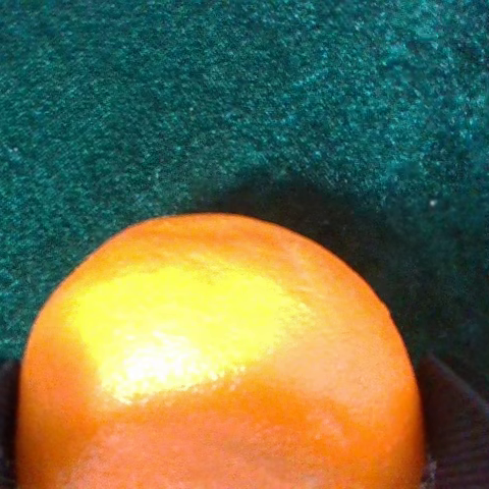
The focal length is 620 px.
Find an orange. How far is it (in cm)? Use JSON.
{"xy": [213, 351], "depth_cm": 9.3}
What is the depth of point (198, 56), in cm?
14.4
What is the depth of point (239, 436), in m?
0.09
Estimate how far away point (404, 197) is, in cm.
14.2
